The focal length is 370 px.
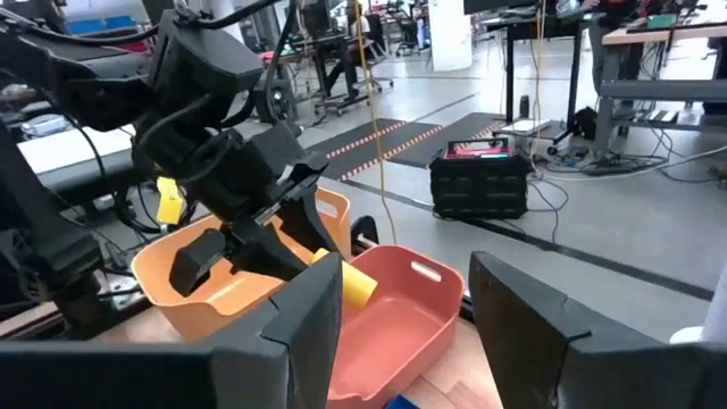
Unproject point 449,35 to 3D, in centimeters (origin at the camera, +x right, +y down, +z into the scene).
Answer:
(117.0, -246.7, 527.8)

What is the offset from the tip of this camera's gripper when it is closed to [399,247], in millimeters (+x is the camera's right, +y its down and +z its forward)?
(30, 33, 368)

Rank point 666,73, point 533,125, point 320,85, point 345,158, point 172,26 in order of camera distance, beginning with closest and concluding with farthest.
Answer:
point 172,26 → point 666,73 → point 533,125 → point 345,158 → point 320,85

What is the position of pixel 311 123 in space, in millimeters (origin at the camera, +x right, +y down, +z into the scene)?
(-745, -1114, 4895)

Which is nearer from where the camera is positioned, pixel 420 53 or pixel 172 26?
pixel 172 26

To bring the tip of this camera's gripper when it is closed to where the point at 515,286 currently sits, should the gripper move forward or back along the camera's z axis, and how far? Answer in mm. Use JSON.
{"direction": "back", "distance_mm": 29}

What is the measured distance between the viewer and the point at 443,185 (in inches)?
88.18

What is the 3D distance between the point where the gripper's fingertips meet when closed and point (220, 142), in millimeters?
234

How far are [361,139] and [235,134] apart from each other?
3711 mm

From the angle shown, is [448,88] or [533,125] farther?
[448,88]

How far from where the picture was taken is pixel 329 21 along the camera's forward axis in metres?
4.68

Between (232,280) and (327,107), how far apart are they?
4715mm

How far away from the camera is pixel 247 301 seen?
54.8 centimetres

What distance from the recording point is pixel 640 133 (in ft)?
9.54

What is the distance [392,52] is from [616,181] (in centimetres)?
455.3

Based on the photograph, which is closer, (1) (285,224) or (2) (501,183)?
(1) (285,224)

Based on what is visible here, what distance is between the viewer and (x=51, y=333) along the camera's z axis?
539 millimetres

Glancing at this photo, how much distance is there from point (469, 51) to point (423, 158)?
9.550 feet

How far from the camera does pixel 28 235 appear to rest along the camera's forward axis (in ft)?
1.51

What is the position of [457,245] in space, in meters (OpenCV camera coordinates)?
(0.497, 0.216, 2.053)

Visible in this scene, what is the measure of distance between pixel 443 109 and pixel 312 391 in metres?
4.57

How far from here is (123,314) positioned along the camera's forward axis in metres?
0.56

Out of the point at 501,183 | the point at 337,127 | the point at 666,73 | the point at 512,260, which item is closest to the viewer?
the point at 512,260

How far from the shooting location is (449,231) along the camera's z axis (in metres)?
2.19

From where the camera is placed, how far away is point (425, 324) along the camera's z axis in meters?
0.45

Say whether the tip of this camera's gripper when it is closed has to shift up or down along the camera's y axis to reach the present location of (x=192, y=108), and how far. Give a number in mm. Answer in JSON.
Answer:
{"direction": "up", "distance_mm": 93}

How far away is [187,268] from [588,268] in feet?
6.19
